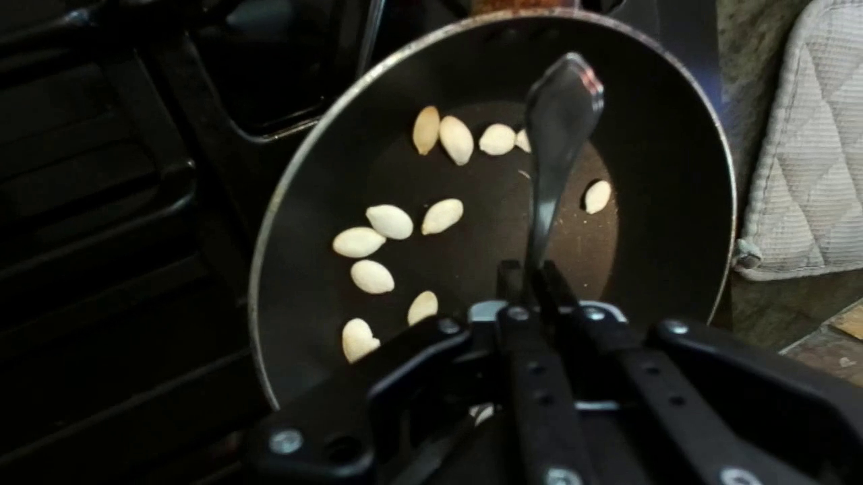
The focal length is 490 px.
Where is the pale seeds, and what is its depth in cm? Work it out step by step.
Location: (390, 221)
Opposite edges: (367, 209), (412, 232)
Size in the image = √((412 − 367)² + (232 − 209)²) = 51 px
Physical size ≈ 2.1 cm
Distance from the camera = focal length × physical size ÷ size in the image = 490 × 2.1 ÷ 51 = 20.2 cm
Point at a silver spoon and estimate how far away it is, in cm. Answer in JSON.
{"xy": [550, 168], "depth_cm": 14.8}
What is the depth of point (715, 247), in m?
0.226
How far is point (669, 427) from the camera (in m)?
0.079
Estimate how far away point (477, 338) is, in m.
0.126
